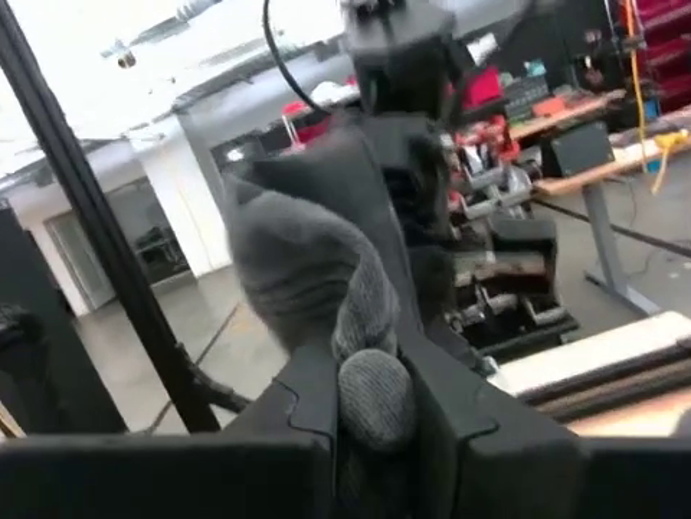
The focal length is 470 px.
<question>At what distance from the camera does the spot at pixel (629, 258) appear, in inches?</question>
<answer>121.8 inches</answer>
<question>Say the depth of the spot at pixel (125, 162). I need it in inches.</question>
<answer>227.3 inches</answer>
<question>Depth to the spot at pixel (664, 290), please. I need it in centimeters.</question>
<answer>261.2 centimeters</answer>
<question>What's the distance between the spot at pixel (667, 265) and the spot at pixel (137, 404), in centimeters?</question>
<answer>380.9 centimeters</answer>
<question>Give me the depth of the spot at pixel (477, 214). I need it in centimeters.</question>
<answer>234.6 centimeters</answer>
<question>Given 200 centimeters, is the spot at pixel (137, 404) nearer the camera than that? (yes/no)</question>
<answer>no</answer>
